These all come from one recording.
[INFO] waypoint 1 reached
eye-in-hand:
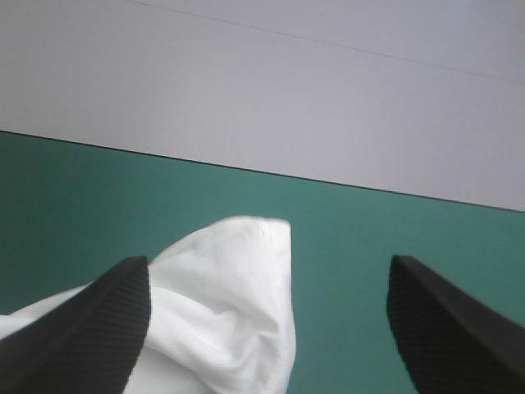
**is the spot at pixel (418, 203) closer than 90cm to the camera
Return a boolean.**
True

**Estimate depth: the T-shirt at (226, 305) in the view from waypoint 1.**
Its depth is about 27.3cm.

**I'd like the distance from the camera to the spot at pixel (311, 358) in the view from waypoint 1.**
Somewhere near 29.9cm.

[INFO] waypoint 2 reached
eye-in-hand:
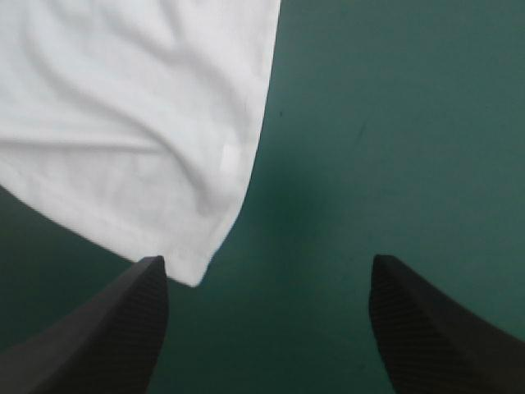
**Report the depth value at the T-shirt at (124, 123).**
It's 27.9cm away.

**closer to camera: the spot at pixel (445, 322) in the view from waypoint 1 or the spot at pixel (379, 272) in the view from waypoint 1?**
Closer: the spot at pixel (445, 322) in the view from waypoint 1

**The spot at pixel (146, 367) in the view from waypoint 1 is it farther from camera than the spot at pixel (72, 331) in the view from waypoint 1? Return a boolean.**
True

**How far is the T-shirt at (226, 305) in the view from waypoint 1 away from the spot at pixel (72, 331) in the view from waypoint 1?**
Estimated: 20.2cm.

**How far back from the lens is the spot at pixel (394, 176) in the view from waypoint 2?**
I'd say 28.2cm.

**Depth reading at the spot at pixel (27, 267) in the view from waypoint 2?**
28.8cm from the camera.

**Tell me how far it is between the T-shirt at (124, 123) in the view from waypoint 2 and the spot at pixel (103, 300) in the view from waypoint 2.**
The distance is about 20.7cm.

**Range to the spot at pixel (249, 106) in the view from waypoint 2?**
That's 28.2cm.

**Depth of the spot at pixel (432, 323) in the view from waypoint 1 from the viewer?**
The camera is 9.4cm from the spot at pixel (432, 323) in the view from waypoint 1.

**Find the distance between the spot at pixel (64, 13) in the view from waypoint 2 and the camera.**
It's about 27.4cm away.

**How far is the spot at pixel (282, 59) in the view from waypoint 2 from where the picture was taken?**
About 28.3cm from the camera.

